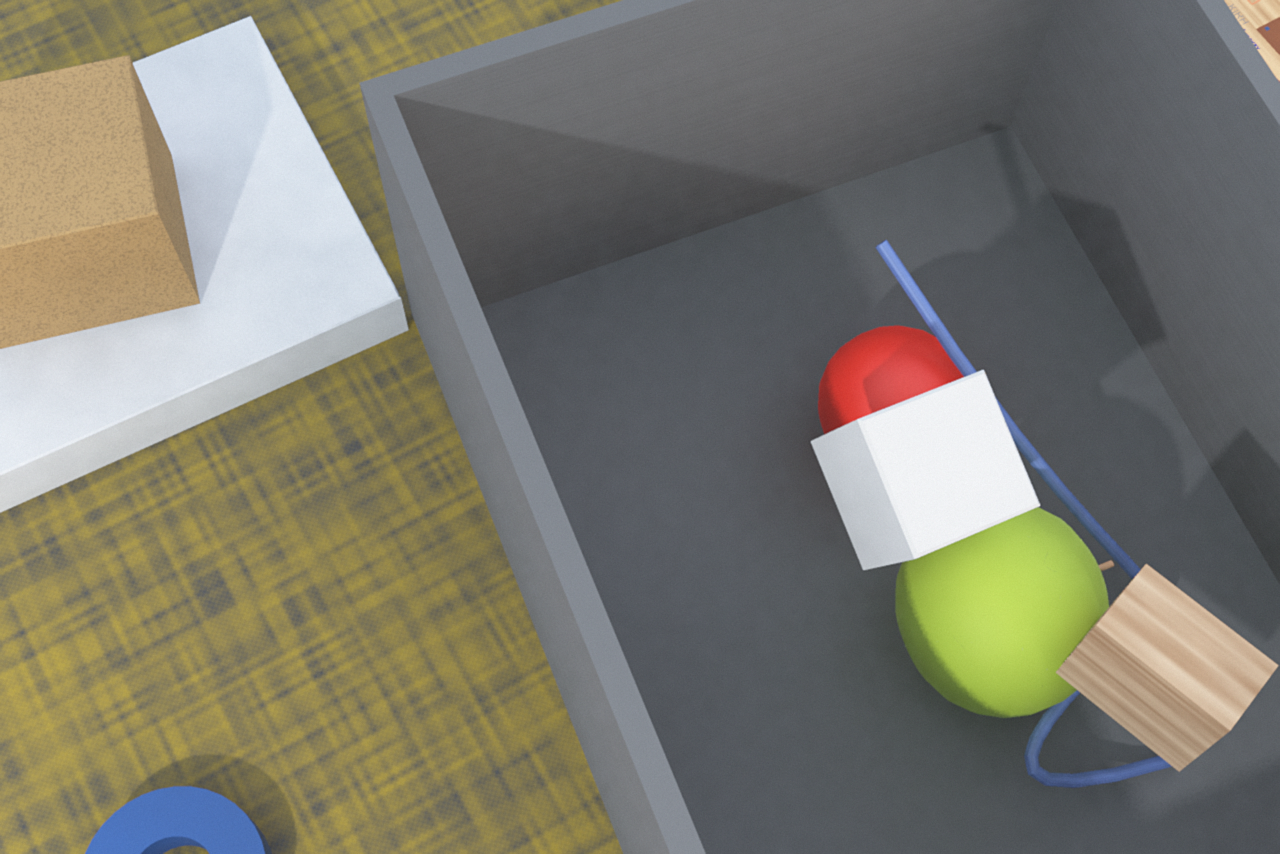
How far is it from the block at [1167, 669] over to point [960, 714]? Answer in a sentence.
The block at [1167, 669] and point [960, 714] sit about 0.127 metres from each other.

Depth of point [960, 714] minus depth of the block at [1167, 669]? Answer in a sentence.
The difference in camera distance, point [960, 714] minus the block at [1167, 669], is 0.113 metres.

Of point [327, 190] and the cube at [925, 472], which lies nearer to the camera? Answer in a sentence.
Comparing how far point [327, 190] and the cube at [925, 472] are from the camera, the nearer is the cube at [925, 472].

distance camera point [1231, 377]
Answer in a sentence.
The z-distance from the camera to point [1231, 377] is 0.663 metres.

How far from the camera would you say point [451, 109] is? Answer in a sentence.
Point [451, 109] is at a depth of 0.594 metres.

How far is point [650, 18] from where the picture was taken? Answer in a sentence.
Relative to the camera, point [650, 18] sits at a depth of 0.592 metres.

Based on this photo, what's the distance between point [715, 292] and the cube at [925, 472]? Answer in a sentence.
The estimated distance from the cube at [925, 472] to point [715, 292] is 0.202 metres.

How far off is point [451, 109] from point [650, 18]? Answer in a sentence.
The real-world distance between point [650, 18] and point [451, 109] is approximately 0.078 metres.

